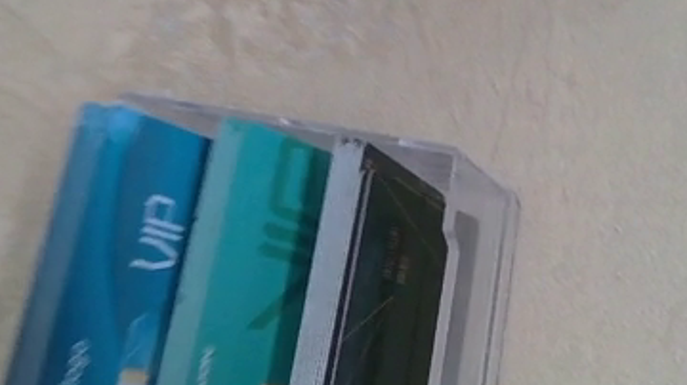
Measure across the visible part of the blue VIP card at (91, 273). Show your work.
Actual span ≈ 3.6 cm
Endpoints: (41, 260), (172, 295)
Span in pixels = √((172 − 41)² + (295 − 260)²) = 136 px
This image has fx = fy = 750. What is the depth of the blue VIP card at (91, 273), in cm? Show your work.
Depth = focal length × actual span ÷ span in pixels = 750 × 3.6 ÷ 136 = 19.9 cm
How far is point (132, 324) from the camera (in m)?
0.202
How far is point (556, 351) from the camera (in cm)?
22.8
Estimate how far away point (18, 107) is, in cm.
30.4
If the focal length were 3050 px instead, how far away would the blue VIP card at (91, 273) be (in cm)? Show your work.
Depth = focal length × actual span ÷ span in pixels = 3050 × 3.6 ÷ 136 = 80.7 cm
